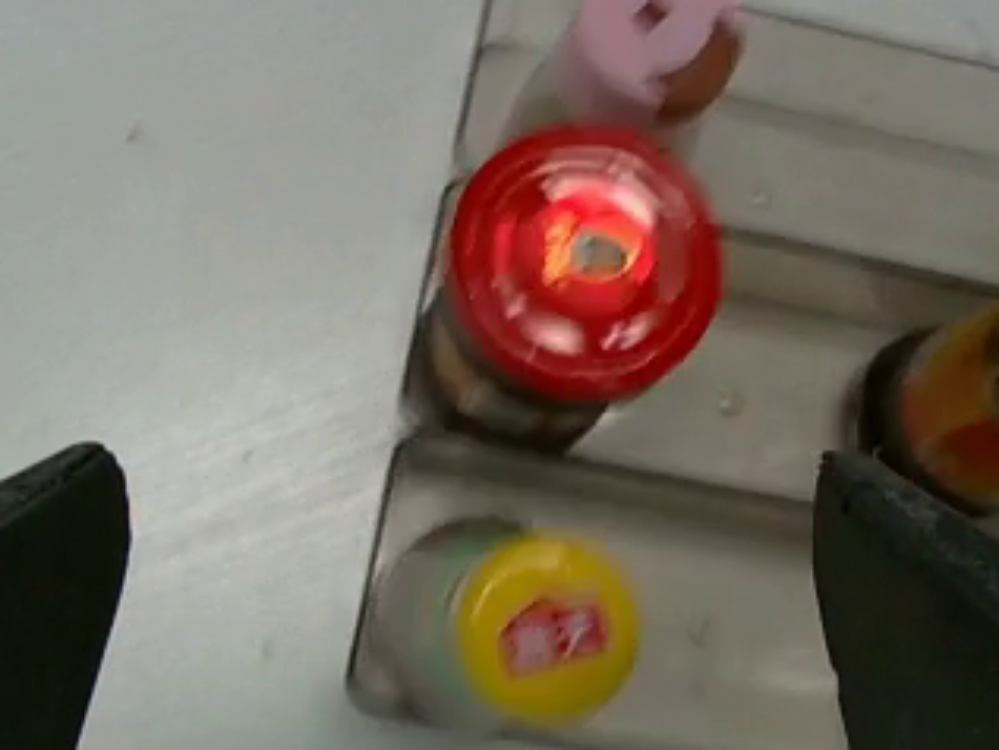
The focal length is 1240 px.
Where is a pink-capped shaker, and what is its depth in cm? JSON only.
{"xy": [647, 55], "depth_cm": 33.4}
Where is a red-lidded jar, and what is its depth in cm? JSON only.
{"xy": [578, 291], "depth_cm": 28.6}
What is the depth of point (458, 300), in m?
0.286
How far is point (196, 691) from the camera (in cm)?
38.3
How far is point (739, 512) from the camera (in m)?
0.421
